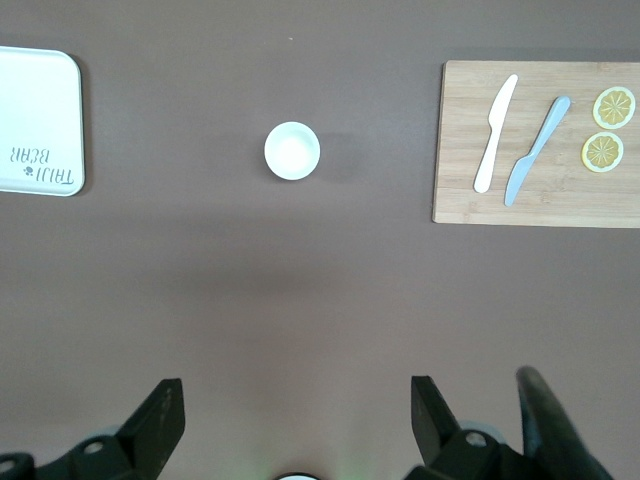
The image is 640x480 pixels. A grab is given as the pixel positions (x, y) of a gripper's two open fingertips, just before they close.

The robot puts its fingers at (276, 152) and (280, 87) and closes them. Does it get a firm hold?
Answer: No

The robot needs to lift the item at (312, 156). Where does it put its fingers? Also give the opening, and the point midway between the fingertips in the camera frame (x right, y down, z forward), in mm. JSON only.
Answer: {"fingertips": [[285, 181], [305, 122]], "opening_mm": 90, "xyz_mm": [-39, -132, 571]}

